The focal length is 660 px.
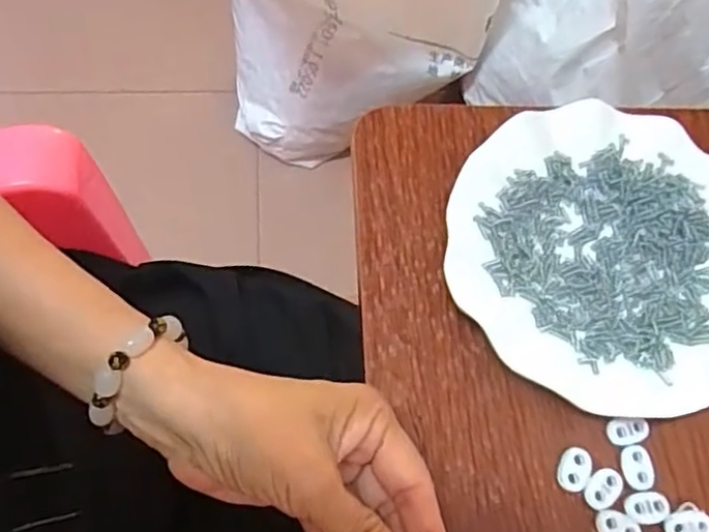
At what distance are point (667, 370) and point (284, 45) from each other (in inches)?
26.14

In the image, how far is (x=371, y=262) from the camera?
15.14 inches

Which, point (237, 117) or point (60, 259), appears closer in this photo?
point (60, 259)

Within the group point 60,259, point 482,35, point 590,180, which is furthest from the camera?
point 482,35

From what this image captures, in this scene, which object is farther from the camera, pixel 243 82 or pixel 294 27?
pixel 243 82

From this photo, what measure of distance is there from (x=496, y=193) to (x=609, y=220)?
0.236ft

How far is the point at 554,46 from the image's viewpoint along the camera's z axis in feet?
2.489

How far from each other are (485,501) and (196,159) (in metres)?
0.797

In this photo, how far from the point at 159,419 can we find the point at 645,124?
13.18 inches

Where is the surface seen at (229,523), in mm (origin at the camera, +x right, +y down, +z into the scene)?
(-77, 158, 402)

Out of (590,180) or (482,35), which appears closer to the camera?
(590,180)

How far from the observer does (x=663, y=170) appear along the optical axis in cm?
40.4

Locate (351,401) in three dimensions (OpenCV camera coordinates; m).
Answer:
(-0.001, 0.059, 0.285)

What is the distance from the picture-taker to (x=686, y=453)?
35.4 cm

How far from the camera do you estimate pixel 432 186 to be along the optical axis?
40.6 centimetres

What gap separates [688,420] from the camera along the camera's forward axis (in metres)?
0.359

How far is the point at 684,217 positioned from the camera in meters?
0.397

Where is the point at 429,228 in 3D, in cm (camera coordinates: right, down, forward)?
(4.5, -2.3, 39.8)

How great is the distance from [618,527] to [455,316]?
13.4cm

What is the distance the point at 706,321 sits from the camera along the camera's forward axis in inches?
14.70

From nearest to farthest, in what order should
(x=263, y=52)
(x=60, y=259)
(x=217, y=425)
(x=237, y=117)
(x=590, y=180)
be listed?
(x=217, y=425) < (x=60, y=259) < (x=590, y=180) < (x=263, y=52) < (x=237, y=117)

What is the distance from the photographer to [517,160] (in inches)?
15.56

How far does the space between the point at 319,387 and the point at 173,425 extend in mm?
63
